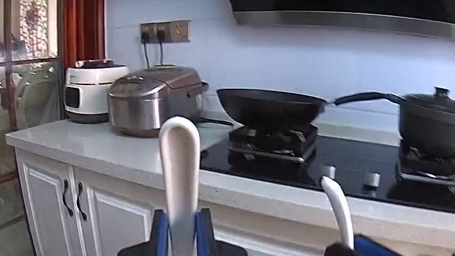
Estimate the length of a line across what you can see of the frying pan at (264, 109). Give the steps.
Physical span ≈ 25.1 cm
Opposite edges: (222, 106), (317, 116)
Span in the image = √((317 - 222)² + (116 - 106)²) = 96 px
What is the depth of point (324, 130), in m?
1.072
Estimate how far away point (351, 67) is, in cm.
99.3
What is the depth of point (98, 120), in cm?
127.3
